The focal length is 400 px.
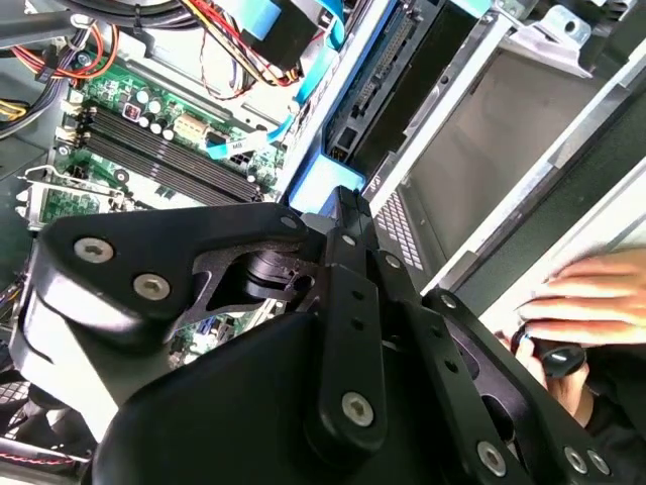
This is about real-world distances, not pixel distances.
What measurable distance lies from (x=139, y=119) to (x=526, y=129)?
0.246 m

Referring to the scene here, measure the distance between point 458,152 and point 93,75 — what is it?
242 millimetres

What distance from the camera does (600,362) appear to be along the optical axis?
1.997ft

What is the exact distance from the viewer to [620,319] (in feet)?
1.129

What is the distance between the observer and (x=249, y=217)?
10.8 cm

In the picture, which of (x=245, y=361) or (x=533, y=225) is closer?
(x=245, y=361)

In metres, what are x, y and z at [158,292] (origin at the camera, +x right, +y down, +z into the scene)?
(-0.029, 0.009, 0.072)

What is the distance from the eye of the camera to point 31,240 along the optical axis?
352 mm

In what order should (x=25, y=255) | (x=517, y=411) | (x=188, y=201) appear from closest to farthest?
(x=517, y=411), (x=188, y=201), (x=25, y=255)

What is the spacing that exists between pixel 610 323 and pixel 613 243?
74 millimetres

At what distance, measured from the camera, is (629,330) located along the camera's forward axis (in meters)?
0.346

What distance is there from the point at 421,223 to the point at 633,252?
237 millimetres

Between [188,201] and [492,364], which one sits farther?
[188,201]

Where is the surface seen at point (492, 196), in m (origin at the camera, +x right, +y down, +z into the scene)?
(0.087, -0.023, 0.203)

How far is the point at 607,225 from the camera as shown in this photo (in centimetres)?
35.4

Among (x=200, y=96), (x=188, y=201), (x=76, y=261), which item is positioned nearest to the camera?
(x=76, y=261)

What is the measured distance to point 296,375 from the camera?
0.073m

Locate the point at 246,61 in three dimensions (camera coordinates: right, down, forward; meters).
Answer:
(-0.040, -0.097, 0.214)

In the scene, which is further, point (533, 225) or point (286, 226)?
point (533, 225)

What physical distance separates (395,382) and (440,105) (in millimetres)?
106

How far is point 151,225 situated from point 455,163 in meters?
0.218

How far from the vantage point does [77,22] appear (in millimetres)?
227

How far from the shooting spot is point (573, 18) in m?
0.128
